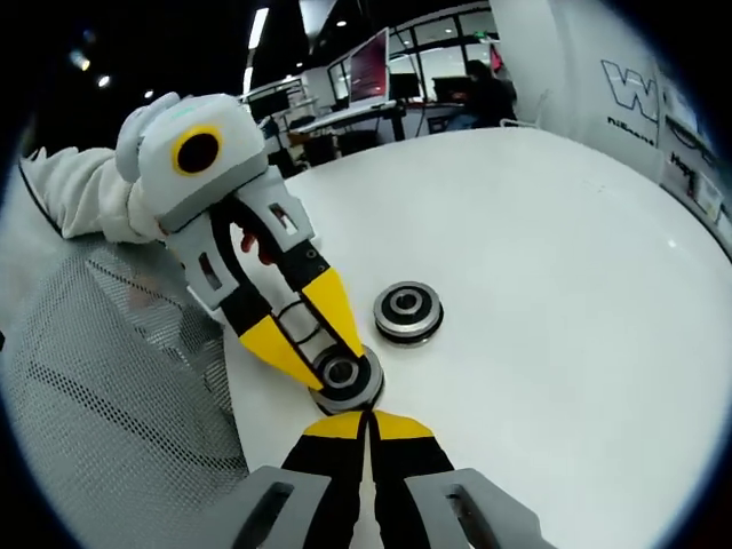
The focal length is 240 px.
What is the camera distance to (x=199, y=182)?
9.3cm

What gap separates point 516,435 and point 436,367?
63 millimetres

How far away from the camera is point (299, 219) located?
13.1 centimetres

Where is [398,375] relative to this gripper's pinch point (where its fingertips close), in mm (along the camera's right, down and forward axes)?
(13, -12, 10)

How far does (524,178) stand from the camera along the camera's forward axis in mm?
285

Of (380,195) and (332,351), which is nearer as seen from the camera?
(332,351)

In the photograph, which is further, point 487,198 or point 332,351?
point 487,198

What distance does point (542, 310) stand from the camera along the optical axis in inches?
5.47

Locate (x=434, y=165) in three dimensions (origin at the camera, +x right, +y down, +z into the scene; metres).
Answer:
(0.111, -0.216, 0.363)

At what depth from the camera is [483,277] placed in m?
0.172

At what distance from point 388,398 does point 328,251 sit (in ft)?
0.523

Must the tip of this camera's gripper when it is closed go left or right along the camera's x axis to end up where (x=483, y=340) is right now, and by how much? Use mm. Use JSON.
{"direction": "right", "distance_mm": 67}

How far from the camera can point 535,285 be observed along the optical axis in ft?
0.508

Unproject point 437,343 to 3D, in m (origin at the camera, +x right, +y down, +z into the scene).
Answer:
(0.043, 0.033, 0.144)

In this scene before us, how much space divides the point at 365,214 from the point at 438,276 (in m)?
0.136

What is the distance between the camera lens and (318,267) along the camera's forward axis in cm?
12.5

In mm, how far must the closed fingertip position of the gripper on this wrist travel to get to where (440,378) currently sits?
39

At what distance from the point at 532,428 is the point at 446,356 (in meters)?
0.070

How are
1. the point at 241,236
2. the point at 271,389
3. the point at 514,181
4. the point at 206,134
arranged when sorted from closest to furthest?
1. the point at 206,134
2. the point at 271,389
3. the point at 514,181
4. the point at 241,236

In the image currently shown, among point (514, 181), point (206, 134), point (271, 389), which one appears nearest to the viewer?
point (206, 134)

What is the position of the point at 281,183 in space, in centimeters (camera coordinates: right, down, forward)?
(-5.4, -6.7, 13.4)

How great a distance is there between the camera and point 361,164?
1.443 feet

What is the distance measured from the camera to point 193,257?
0.112 meters

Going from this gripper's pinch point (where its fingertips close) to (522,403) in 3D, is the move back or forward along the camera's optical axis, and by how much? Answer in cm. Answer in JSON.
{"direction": "back", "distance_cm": 2.2}

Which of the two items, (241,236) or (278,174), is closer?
(278,174)

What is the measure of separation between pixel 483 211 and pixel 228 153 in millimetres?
246

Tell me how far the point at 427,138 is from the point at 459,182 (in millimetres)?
336
